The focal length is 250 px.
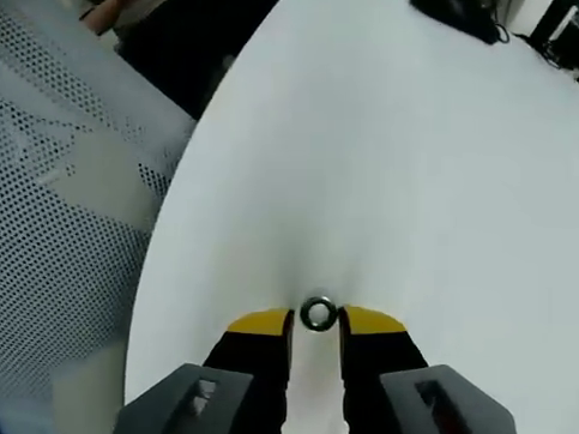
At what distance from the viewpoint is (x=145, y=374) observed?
12.3 cm

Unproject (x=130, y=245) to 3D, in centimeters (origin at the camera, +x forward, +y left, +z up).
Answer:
(16.0, 11.7, -2.3)

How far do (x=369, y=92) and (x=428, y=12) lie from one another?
157 millimetres

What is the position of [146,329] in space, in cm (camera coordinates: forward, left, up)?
(13.0, 9.0, -7.2)

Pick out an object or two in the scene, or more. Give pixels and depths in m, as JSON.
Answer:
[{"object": "washer", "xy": [318, 313], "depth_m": 0.124}, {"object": "white tabletop", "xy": [445, 148], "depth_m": 0.141}]

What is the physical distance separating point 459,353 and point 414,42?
24.5 cm

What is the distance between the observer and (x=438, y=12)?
0.541ft

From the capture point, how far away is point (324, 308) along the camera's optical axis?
4.89 inches

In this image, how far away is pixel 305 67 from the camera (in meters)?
0.164

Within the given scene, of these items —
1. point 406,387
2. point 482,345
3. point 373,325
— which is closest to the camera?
point 406,387

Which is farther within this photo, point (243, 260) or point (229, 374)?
point (243, 260)

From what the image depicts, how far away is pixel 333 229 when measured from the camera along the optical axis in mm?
136

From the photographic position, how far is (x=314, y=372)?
0.119m

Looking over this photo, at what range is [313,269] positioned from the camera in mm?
132

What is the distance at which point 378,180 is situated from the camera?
14.0cm

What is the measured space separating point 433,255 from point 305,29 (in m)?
0.204

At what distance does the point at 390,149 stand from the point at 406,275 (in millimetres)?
76

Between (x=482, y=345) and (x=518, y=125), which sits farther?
(x=518, y=125)
